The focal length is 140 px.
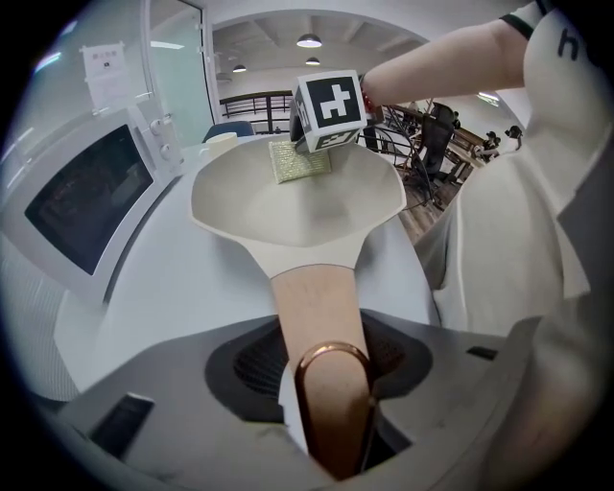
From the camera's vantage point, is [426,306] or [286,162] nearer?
[426,306]

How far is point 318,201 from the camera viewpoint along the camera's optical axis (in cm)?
27.3

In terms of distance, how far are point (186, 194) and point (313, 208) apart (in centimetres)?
34.0

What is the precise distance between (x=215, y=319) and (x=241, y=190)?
22.7 cm

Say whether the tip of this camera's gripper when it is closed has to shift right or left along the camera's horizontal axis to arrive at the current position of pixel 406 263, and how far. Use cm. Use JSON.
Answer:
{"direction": "right", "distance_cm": 14.4}

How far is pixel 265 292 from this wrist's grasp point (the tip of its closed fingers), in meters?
0.099

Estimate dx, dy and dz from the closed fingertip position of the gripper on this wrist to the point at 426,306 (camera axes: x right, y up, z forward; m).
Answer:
(0.159, -0.045, 0.065)

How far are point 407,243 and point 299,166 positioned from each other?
0.876ft

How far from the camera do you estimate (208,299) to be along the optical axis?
0.530 ft

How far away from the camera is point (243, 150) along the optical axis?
0.792 ft

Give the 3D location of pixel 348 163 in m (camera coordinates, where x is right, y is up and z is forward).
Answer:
(0.068, 0.159, 0.268)

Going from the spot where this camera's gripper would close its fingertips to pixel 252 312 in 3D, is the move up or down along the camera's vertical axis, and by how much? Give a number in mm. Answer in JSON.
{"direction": "down", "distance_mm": 34}

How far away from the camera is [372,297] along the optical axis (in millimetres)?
181

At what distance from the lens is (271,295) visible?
174 millimetres

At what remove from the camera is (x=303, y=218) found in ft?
0.820

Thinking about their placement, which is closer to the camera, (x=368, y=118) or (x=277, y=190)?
(x=368, y=118)

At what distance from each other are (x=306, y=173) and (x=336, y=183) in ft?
0.228

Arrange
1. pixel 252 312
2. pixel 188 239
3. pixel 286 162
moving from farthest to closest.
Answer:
pixel 286 162, pixel 188 239, pixel 252 312

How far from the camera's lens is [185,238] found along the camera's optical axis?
216 millimetres

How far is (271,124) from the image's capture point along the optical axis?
6.031 ft

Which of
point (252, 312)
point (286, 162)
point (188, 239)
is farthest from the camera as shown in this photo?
point (286, 162)

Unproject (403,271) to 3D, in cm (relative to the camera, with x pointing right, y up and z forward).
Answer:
(14.0, -4.9, 20.7)

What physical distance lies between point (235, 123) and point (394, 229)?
0.926 metres

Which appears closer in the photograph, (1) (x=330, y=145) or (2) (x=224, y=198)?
(1) (x=330, y=145)

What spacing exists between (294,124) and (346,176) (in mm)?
148

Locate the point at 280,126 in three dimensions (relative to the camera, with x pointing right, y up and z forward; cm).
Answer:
(-66.5, 220.9, 227.6)

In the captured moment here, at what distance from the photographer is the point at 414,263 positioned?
0.218 metres
